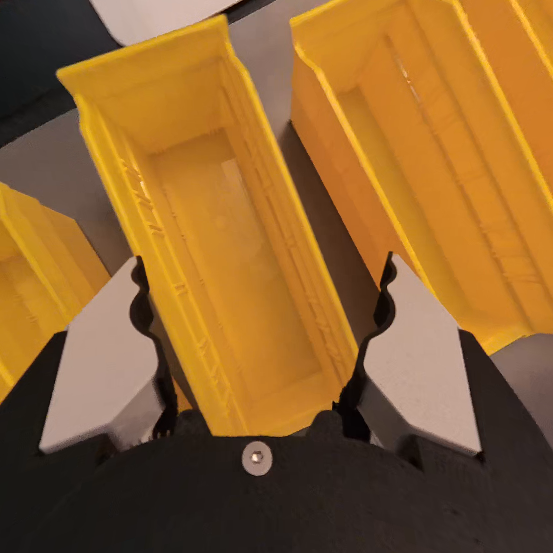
Question: Distance of the point at x=279, y=319 from the lens in inches?
Answer: 10.6 inches

Question: Depth of the point at x=208, y=152 from the viewer in inches?
Answer: 10.1 inches

Question: How far do you reckon the point at x=289, y=319 is from the point at x=94, y=334 in inches?
Answer: 8.0 inches

Question: depth from camera for the point at x=431, y=17
(Unit: inches)
Answer: 7.4 inches

Question: What's the z-distance of the point at x=289, y=319 from the camera in inches?
Answer: 10.7 inches

Question: Which one is less deep in the scene, the point at x=100, y=453 or the point at x=427, y=193?
Answer: the point at x=100, y=453

